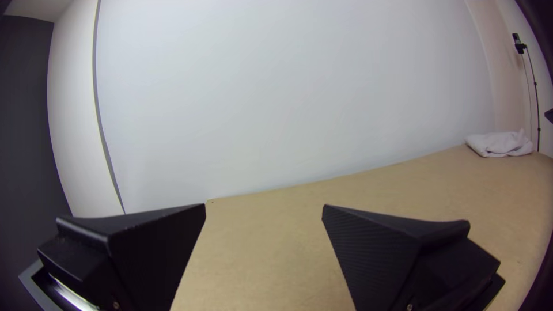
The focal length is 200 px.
How much distance separates the camera from point [425, 143]? 52.9 cm
Need depth of point [325, 243] from the camera. 28.3 cm
Compare the depth of point [161, 171] and point [322, 45]. Which is farther? point [161, 171]
Range to point [310, 12]? 46.6 cm
